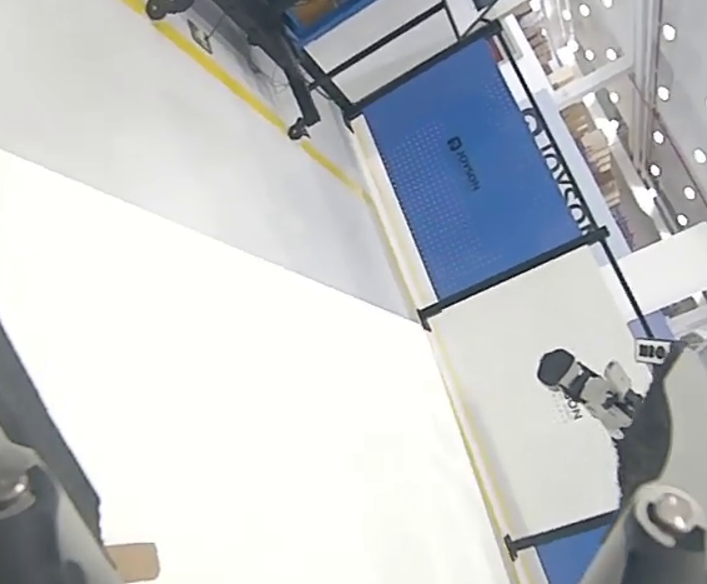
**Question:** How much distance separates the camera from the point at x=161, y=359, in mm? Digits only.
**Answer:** 392

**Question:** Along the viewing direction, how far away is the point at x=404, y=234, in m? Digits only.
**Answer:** 3.949

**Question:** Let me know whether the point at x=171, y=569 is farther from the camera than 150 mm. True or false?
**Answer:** true

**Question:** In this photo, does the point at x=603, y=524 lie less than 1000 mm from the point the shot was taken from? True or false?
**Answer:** false

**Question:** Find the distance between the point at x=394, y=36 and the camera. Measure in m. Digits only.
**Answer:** 3.451

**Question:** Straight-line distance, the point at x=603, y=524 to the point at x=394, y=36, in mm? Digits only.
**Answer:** 2938

